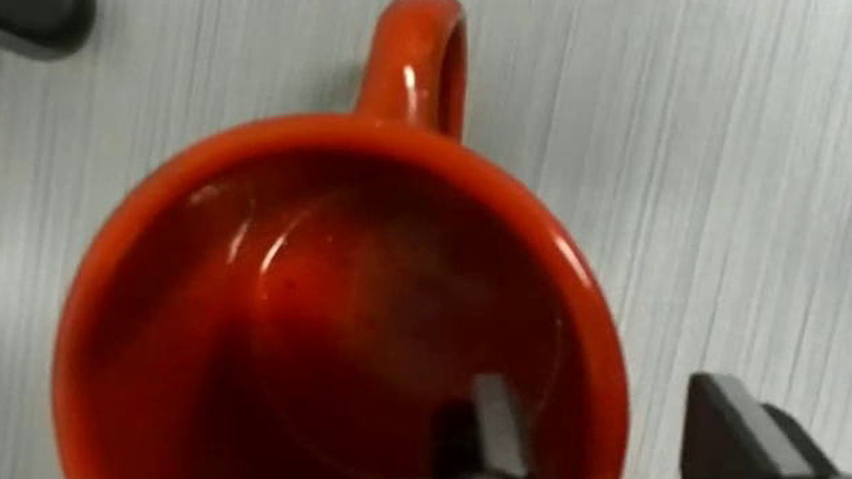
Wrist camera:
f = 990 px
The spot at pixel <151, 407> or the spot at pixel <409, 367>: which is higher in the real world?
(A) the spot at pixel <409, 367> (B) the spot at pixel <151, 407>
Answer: (B)
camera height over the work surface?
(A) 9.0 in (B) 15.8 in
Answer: (A)
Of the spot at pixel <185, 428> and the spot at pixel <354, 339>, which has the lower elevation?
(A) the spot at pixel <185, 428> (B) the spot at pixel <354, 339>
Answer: (B)
